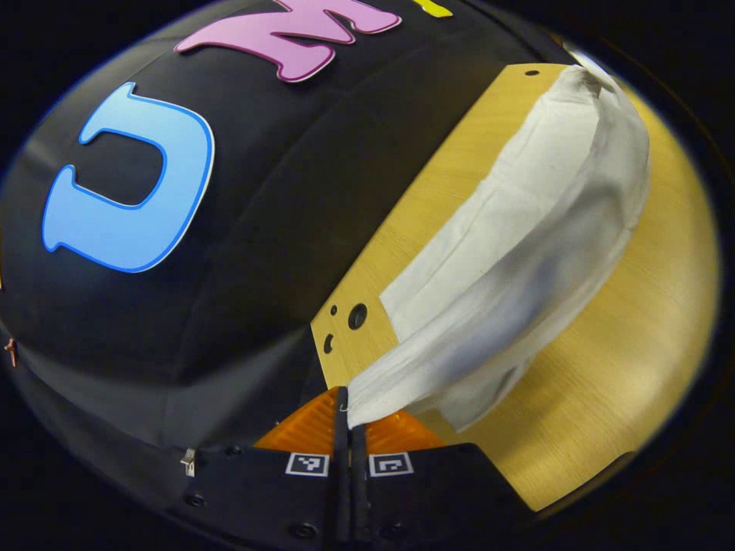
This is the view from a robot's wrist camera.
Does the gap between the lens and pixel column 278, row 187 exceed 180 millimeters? yes
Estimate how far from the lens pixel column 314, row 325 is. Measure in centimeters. about 59.7 centimeters
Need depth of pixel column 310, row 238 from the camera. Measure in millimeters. about 449 millimeters
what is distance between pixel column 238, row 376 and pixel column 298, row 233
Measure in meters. about 0.407 meters
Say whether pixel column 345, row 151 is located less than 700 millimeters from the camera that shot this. yes
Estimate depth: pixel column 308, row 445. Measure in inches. about 2.7 inches
